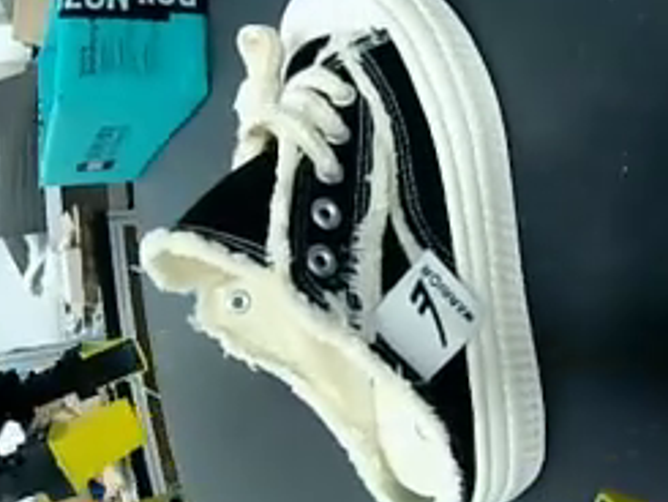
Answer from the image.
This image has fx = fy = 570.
<question>Determine the physical width of the small white tag near <426, 312>.</question>
<answer>1.5 inches</answer>
<question>How far away does the small white tag near <426, 312> sit from the point where this was shot?</question>
<answer>8.2 inches</answer>
